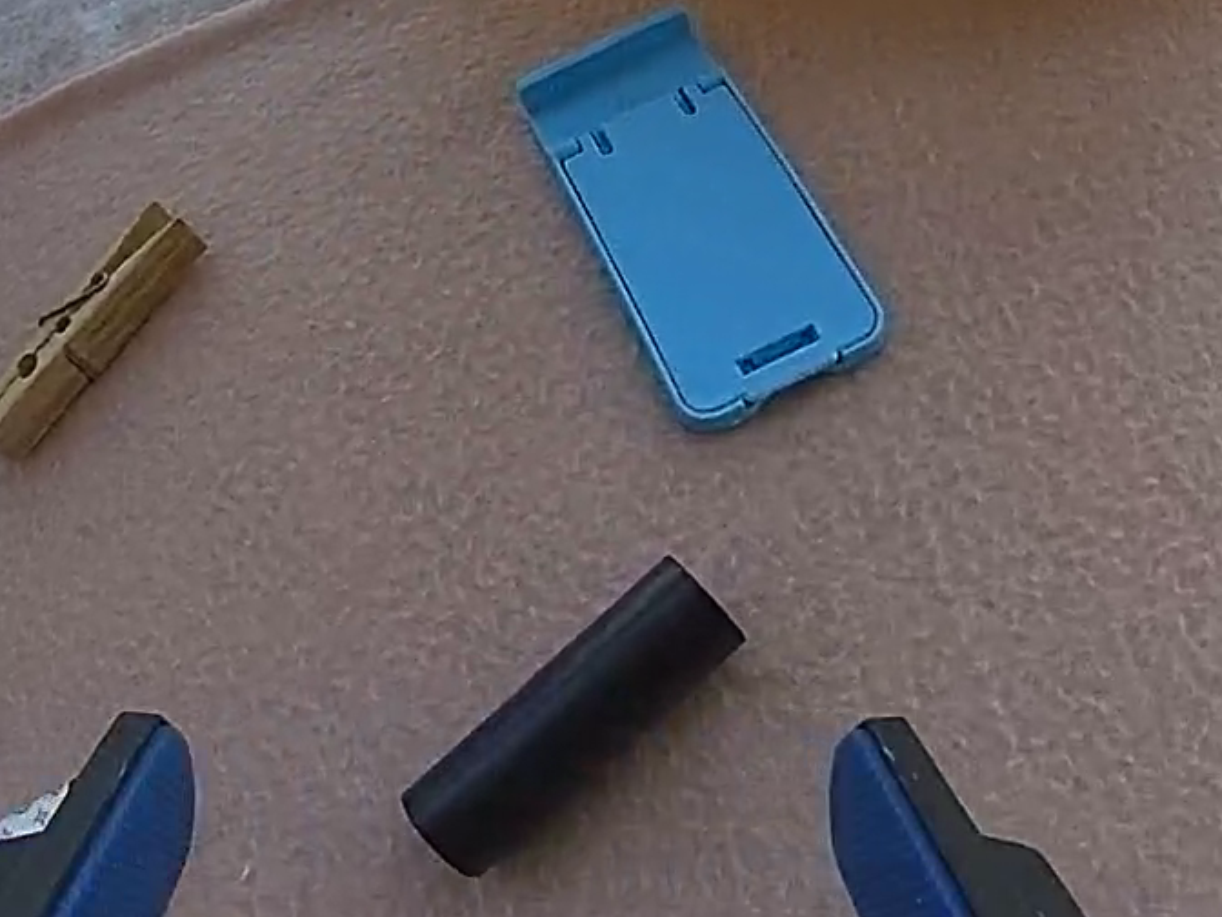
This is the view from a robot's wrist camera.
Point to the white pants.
I can't find the white pants in this picture.

Give a pixel on the blue phone stand, and its distance along the optical axis in centimetres.
(713,239), 18.2 cm

Give the pixel coordinates of a black cylinder.
(571,714)

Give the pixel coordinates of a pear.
I can't see the pear here.

